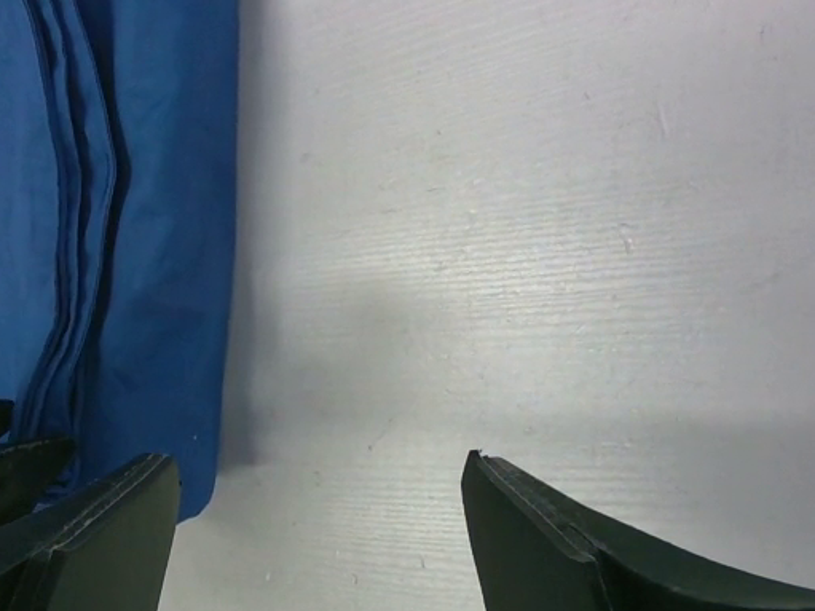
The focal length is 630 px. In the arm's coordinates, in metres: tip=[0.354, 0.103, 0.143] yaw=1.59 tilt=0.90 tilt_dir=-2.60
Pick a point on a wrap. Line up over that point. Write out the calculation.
Wrap: pixel (133, 208)
Going straight down, the gripper lands at: (484, 393)
Error right in the image ≈ -0.147 m
Error up in the image ≈ 0.081 m
Image right, in the arm's axes = (cos(yaw), sin(yaw)) = (cos(1.59), sin(1.59)) = (-0.019, 1.000)
Image up, in the arm's axes = (-sin(yaw), cos(yaw)) = (-1.000, -0.019)
Move = error right × image right + error up × image up = -0.147 × (-0.019, 1.000) + 0.081 × (-1.000, -0.019) = (-0.078, -0.149) m
New position = tip + move = (0.354, 0.103) + (-0.078, -0.149) = (0.276, -0.046) m
Distance to move = √((-0.078)² + (-0.149)²) = 0.168 m
Already lined up (within 0.02 m)? 0.168 ≥ 0.02, so no
